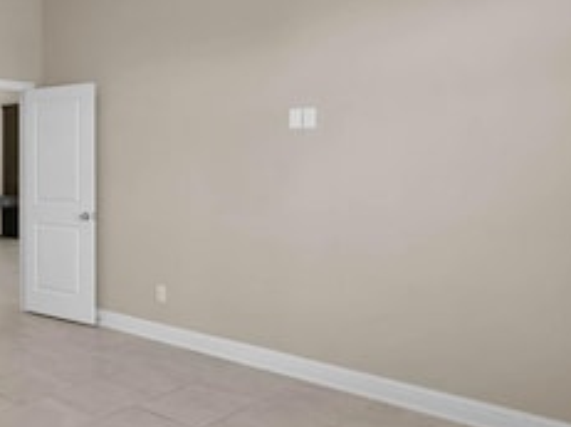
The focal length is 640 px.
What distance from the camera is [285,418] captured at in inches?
148

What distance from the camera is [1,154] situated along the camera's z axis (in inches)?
444

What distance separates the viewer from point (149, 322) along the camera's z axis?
5089 mm

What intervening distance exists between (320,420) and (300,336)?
29.4 inches

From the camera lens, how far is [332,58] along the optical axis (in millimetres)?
4200

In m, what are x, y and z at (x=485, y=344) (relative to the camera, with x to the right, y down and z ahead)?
(0.96, 0.67, 3.90)

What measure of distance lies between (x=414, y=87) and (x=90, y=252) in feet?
9.33

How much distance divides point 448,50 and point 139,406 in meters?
2.63

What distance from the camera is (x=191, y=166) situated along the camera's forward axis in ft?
15.8

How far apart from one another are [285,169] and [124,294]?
1.81m

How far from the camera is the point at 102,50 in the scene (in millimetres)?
5175

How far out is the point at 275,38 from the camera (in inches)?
173

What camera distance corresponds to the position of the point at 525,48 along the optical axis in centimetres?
369

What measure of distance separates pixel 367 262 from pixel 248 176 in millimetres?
975

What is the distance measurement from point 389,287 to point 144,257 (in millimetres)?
1936

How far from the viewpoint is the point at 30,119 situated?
538 cm

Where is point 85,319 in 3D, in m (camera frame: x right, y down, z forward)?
(-1.72, 0.92, 5.29)

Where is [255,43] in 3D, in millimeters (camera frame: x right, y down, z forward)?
(-238, -1182, 4463)
